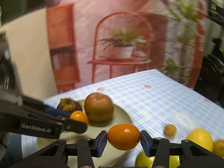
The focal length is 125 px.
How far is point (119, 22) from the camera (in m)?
0.695
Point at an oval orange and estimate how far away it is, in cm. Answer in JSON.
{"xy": [123, 137], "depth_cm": 12.5}
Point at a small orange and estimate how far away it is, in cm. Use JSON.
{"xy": [221, 148], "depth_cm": 16.4}
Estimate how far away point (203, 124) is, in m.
0.271
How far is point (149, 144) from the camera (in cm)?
10.1
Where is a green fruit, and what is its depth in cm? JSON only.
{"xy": [143, 160], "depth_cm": 16.0}
